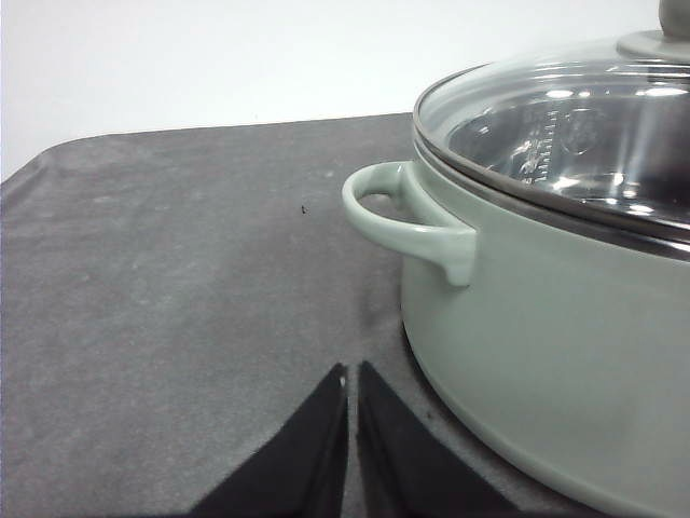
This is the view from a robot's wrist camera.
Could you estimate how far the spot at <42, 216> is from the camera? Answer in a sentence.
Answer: It's 19.6 inches away.
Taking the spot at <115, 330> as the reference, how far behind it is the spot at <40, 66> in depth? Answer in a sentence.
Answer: It's 12.1 inches deeper.
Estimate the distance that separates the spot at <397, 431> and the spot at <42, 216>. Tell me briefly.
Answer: Estimated: 20.7 inches.
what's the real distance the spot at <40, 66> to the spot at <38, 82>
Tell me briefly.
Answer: Looks like 0.9 inches.
